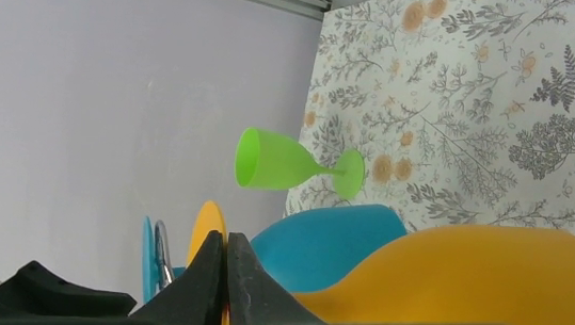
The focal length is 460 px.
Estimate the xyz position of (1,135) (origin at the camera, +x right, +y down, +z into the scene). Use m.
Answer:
(-0.449, -0.043, 0.675)

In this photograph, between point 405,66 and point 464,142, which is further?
point 405,66

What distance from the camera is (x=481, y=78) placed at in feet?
1.710

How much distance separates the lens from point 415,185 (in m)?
0.581

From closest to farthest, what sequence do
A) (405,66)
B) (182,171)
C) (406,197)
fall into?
(406,197) → (405,66) → (182,171)

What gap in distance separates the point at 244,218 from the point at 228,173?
0.096 m

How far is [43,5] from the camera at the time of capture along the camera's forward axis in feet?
2.218

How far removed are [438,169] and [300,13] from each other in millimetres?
437

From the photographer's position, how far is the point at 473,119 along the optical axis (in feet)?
1.710

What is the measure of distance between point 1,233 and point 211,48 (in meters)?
0.470

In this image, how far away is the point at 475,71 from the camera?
0.530m

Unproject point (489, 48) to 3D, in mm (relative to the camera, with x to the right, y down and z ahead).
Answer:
(210, -120, 519)

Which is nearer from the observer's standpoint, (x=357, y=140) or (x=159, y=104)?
(x=357, y=140)

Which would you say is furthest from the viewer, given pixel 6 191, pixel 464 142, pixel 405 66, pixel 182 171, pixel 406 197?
pixel 182 171

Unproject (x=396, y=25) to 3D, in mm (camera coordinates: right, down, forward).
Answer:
(146, -187, 658)

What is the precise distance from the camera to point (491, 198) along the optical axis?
0.487m

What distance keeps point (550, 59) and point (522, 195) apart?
0.420ft

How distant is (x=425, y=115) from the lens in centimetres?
58.5

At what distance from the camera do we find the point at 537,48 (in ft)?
1.542

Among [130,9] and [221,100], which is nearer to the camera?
[130,9]

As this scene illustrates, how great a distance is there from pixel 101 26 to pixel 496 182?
60.6 cm

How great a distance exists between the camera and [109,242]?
77.3 centimetres

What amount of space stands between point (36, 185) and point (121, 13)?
313mm
